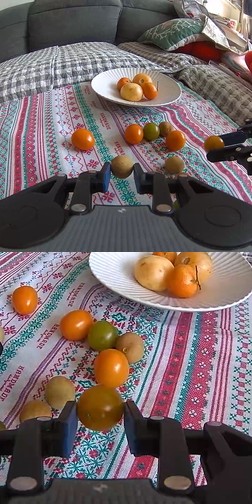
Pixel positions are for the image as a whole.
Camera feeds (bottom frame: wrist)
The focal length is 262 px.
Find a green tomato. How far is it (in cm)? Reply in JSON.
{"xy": [102, 335], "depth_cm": 25.0}
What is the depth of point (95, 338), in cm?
25.2
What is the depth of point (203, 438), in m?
0.089
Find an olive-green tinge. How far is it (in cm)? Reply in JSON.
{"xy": [100, 406], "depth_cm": 13.4}
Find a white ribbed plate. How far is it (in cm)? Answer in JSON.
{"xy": [235, 283], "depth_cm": 28.2}
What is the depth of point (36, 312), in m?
0.314
